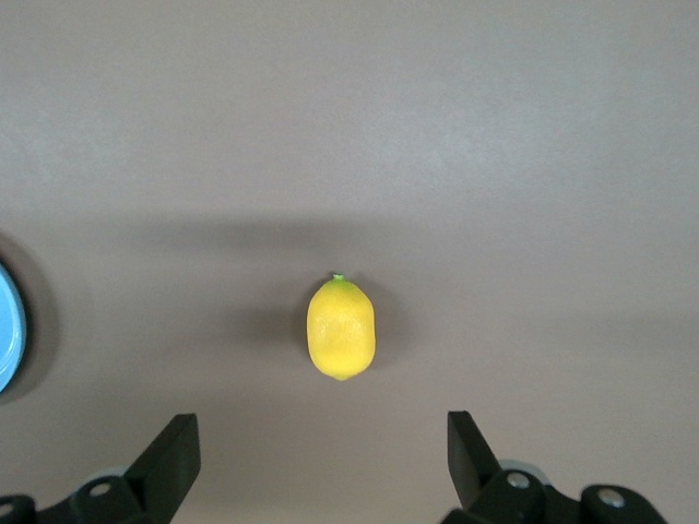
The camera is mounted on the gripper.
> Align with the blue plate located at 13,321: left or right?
left
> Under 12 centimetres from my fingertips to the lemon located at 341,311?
no
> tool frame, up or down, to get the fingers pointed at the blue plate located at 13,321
down
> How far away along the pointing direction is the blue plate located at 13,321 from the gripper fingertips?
23.7 centimetres
